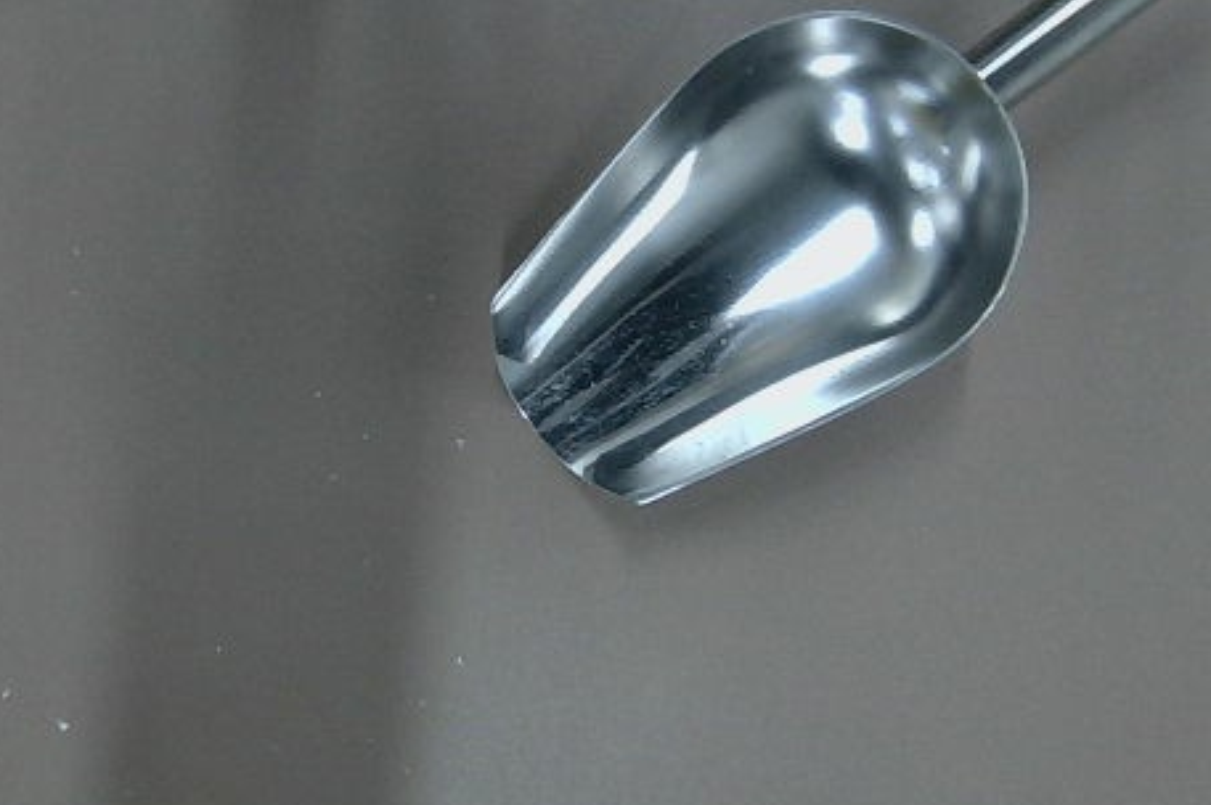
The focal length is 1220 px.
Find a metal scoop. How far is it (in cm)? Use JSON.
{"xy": [775, 247], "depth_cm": 32.8}
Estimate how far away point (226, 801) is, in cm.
35.9
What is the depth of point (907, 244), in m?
0.324
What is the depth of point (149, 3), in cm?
36.1
